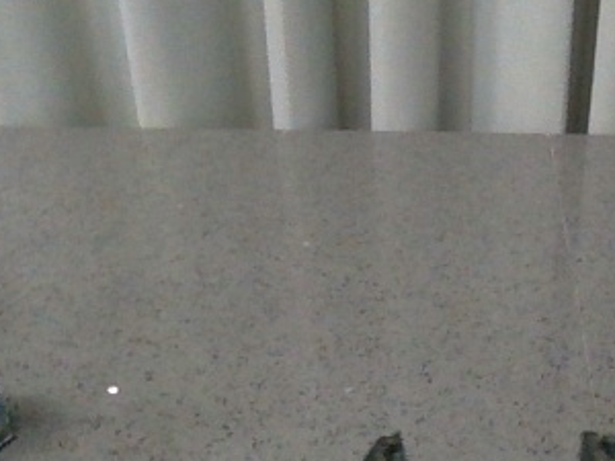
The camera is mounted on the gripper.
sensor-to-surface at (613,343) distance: 0.39 meters.
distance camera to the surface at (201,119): 0.73 meters.
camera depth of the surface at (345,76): 0.71 meters.
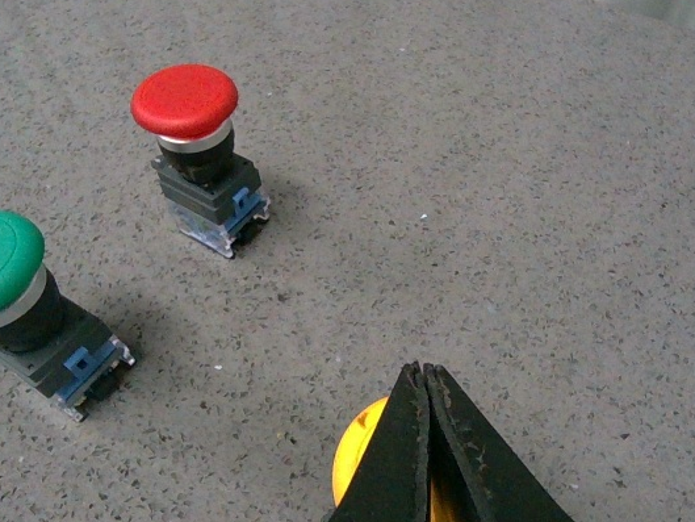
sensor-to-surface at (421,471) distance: 0.07 meters.
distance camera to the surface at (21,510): 0.18 meters.
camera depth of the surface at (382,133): 0.30 meters.
